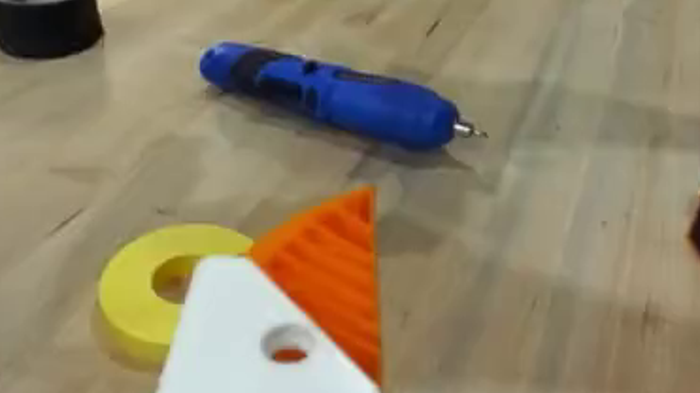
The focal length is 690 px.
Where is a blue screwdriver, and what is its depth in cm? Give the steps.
Location: (391, 110)
Endpoints: (203, 58), (483, 136)
Size in the image = √((483 − 203)² + (136 − 58)²) = 291 px
Real size ≈ 22.5 cm
Depth = focal length × real size / size in the image = 690 × 22.5 / 291 = 53.4 cm
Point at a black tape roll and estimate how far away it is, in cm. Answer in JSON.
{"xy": [44, 10], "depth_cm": 55.0}
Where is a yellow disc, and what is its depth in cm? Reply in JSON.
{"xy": [157, 259], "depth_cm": 37.3}
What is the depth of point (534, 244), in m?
0.436
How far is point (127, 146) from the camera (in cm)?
48.2
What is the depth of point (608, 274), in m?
0.419
